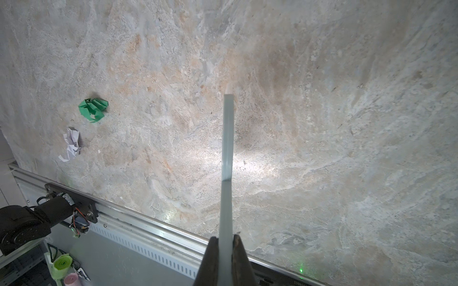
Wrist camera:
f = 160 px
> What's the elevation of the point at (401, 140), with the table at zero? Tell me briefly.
The point at (401, 140) is 0.0 cm above the table.
